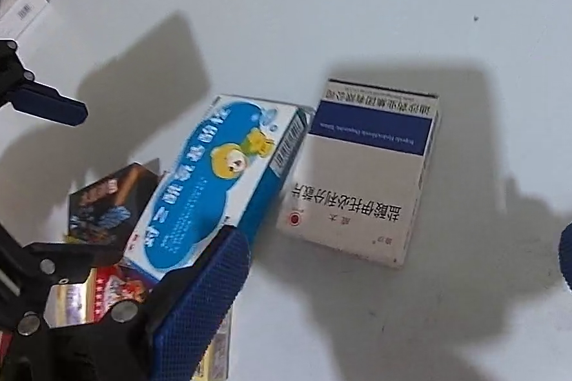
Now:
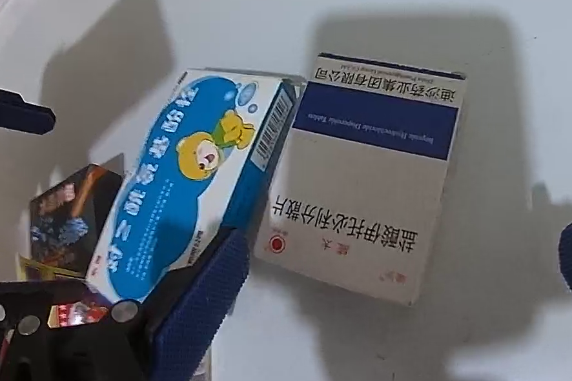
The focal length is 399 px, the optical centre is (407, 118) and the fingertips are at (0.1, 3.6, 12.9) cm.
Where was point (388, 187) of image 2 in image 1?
[379, 175]
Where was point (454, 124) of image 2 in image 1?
[429, 130]
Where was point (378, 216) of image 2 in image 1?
[372, 196]
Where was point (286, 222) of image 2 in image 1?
[303, 202]
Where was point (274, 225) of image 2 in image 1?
[293, 205]
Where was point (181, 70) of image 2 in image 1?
[214, 94]
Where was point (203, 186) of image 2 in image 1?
[231, 183]
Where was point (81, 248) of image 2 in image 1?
[122, 230]
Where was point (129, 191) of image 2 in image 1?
[168, 185]
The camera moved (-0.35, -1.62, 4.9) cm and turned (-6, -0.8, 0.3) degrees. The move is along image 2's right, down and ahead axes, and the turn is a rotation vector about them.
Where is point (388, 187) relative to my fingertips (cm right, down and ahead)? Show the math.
Same point in image 1: (379, 175)
Lens distortion: small
With the camera's turn undone = (379, 175) rotated by (6, 0.8, -0.3) degrees = (385, 133)
Parallax in y = 133 - 187 = -54 px
Pixels from centre = 133 - 118 = 15 px
Depth = (focal length * move down - pixels from centre * move ahead) / parallax = (399 * (-1.62) - 15 * 4.9) / (-54) = (-646.38 - 73.5) / (-54) = -719.88 / (-54) = 13.3 cm
Right of the camera = (x - centre x) * depth / focal length = (388 - 407) * 13.3 / 399 = -0.6 cm
Down from the camera = (y - centre y) * depth / focal length = (187 - 118) * 13.3 / 399 = 2.3 cm
Offset = (right, down, depth) - fingertips = (-0.6, 2.3, 13.3) - (0.1, 3.6, 12.9) = (-0.7, -1.3, 0.4) cm
Would closing now pinch that exact spot? maybe
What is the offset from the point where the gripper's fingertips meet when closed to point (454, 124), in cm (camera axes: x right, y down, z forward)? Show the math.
Same point in image 1: (429, 130)
Lens distortion: small
With the camera's turn undone = (429, 130) rotated by (6, 0.8, -0.3) degrees = (435, 88)
Parallax in y = 88 - 124 = -36 px
Pixels from centre = 88 - 118 = -30 px
Depth = (focal length * move down - pixels from centre * move ahead) / parallax = (399 * (-1.62) - (-30) * 4.9) / (-36) = (-646.38 - (-147)) / (-36) = -499.38 / (-36) = 13.9 cm
Right of the camera = (x - centre x) * depth / focal length = (454 - 407) * 13.9 / 399 = 1.6 cm
Down from the camera = (y - centre y) * depth / focal length = (124 - 118) * 13.9 / 399 = 0.2 cm
Offset = (right, down, depth) - fingertips = (1.6, 0.2, 13.9) - (0.1, 3.6, 12.9) = (1.5, -3.4, 1.0) cm
Would closing now pinch that exact spot? no
